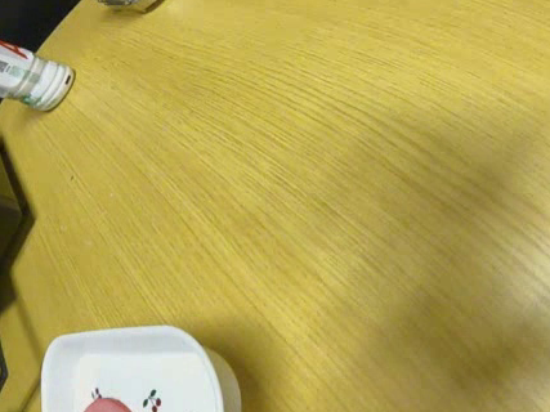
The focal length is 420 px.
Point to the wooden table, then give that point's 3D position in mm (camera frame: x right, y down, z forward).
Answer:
(405,204), at (63, -4, 203)

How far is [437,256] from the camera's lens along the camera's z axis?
0.617 feet

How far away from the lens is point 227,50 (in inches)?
11.67

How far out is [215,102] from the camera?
0.283 metres

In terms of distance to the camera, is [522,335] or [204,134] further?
[204,134]

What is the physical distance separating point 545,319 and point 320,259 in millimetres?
117

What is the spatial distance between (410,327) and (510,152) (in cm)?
11.2

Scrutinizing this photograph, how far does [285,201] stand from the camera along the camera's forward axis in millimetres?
234

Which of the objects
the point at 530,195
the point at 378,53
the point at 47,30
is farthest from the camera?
the point at 47,30

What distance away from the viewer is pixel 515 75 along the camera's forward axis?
19.4cm

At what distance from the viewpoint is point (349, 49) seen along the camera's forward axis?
0.808 feet

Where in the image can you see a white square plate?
(173, 377)

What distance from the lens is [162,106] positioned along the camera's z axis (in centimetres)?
31.1

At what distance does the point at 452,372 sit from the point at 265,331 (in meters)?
0.101

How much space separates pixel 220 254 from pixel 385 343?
111mm

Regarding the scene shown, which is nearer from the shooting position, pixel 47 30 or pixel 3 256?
pixel 3 256

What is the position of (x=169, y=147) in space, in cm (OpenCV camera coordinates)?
(-7.2, -5.0, 29.1)

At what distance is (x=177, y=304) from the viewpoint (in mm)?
249

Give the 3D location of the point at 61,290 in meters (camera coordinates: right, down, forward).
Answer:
(-0.176, 0.071, 0.310)
